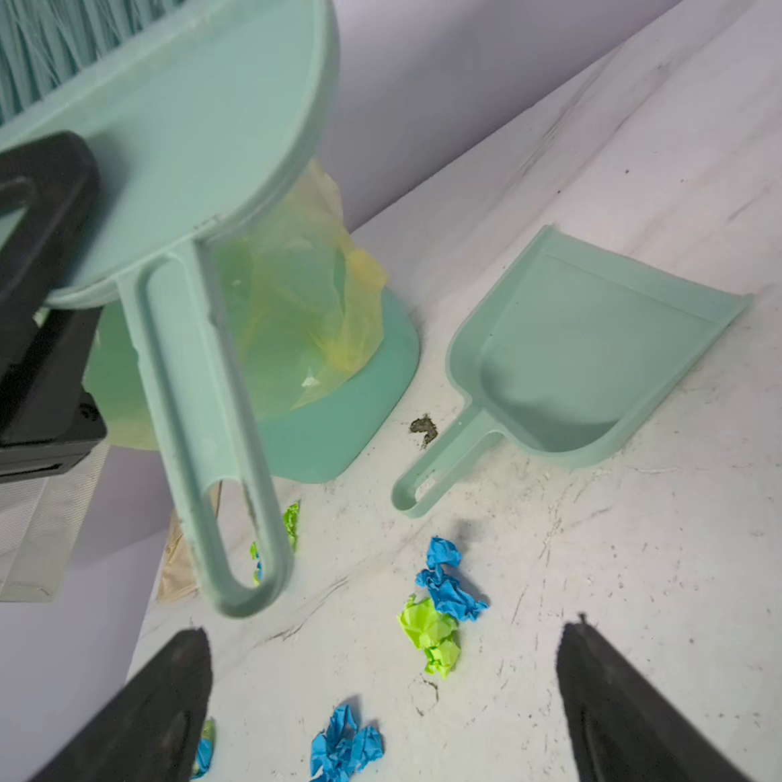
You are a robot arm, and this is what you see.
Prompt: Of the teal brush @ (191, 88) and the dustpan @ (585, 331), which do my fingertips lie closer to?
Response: teal brush

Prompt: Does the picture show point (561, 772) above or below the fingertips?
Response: below

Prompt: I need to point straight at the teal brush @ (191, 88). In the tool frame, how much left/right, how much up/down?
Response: 43 mm to the left, 99 mm up

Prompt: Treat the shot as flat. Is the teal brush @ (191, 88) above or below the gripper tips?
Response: above

